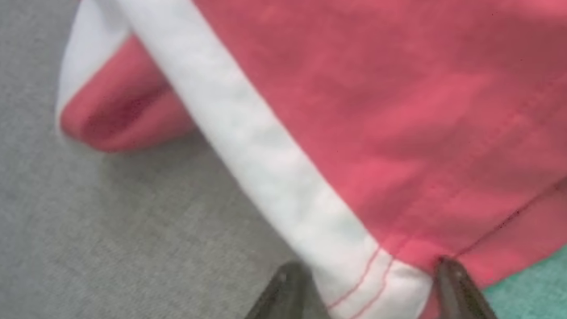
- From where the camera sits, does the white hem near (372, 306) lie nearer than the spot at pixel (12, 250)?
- yes
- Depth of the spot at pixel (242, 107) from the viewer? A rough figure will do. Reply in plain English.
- The spot at pixel (242, 107) sits about 11 centimetres away.
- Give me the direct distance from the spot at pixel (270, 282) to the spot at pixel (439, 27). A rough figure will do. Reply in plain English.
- About 7 centimetres apart.
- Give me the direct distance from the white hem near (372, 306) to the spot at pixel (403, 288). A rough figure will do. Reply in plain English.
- Around 1 centimetre, point to point.
